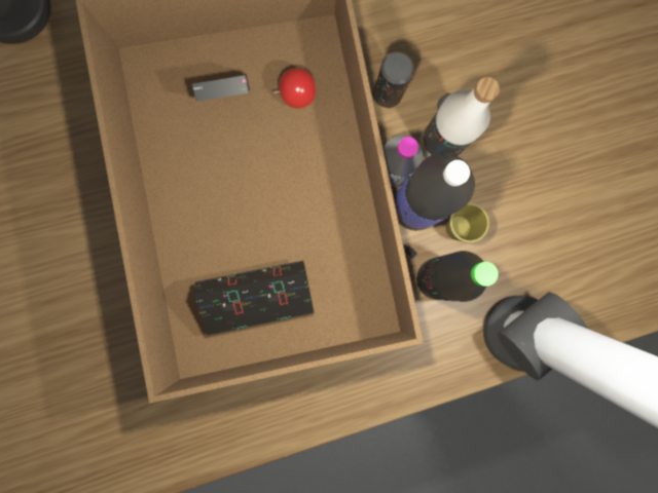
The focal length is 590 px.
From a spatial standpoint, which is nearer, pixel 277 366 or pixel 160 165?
pixel 277 366

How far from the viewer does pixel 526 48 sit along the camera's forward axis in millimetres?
1089

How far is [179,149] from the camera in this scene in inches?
41.50

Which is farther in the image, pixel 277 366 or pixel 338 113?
pixel 338 113

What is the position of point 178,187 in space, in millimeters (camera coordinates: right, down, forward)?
(-260, -102, 1049)

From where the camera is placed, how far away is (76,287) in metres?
1.035

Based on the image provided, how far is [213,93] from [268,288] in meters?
0.330

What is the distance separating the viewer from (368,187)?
1058mm

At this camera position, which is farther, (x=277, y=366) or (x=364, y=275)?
(x=364, y=275)

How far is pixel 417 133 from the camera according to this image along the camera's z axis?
3.514 feet

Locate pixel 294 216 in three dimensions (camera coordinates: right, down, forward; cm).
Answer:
(-6.0, -5.3, 105.1)

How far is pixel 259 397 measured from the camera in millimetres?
1028

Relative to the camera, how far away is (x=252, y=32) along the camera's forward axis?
42.26 inches

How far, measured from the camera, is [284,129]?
106.2 cm

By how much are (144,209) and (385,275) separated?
0.423 metres

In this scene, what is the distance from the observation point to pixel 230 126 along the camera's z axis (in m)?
1.059

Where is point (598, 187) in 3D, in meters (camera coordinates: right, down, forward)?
(0.501, -0.110, 1.073)

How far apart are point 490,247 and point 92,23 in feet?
2.449

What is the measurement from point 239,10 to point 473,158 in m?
0.479

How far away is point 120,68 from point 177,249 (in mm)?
326

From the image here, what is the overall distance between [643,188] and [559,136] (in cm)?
18.6
